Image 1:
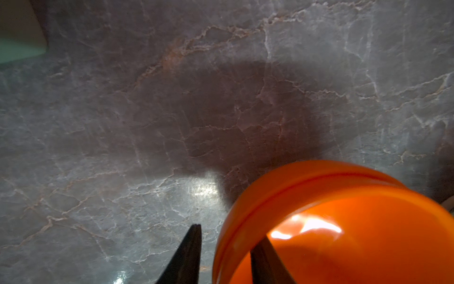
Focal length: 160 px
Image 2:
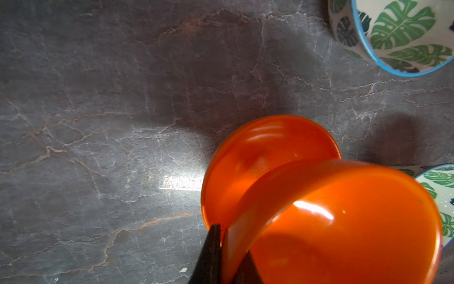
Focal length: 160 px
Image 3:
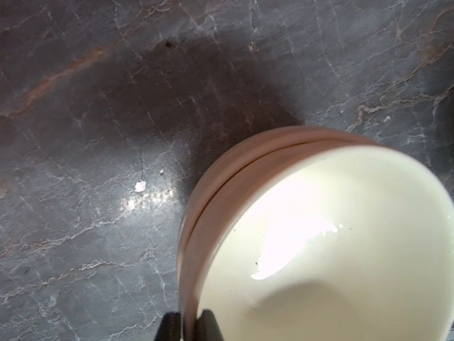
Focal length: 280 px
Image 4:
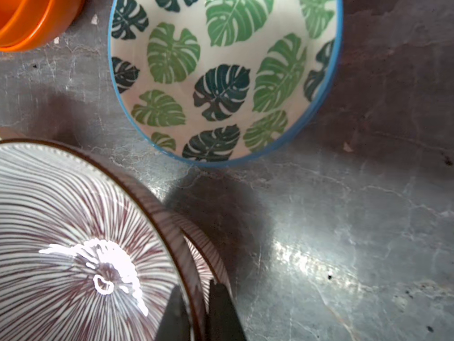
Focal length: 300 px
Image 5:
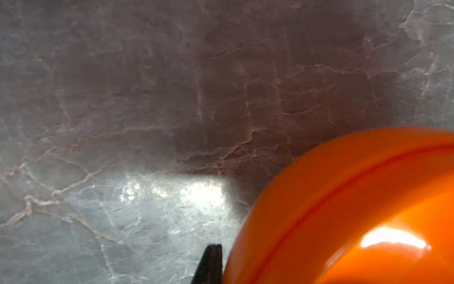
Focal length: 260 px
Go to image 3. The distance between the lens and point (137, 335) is 8.2in.
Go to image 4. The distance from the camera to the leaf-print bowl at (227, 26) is 7.1in.
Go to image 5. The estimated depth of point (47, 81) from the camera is 4.3in.
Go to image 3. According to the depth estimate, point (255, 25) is 6.2in from the camera.
